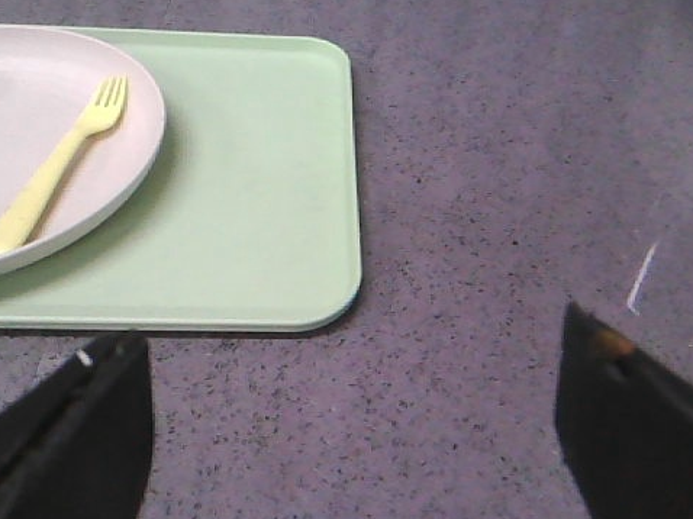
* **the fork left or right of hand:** left
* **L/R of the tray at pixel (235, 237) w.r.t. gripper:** left
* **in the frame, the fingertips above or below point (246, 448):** above
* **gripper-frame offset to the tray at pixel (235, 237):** 59 millimetres left / 90 millimetres down / 250 millimetres forward
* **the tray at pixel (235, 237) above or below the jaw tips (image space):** above
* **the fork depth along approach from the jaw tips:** 246 millimetres
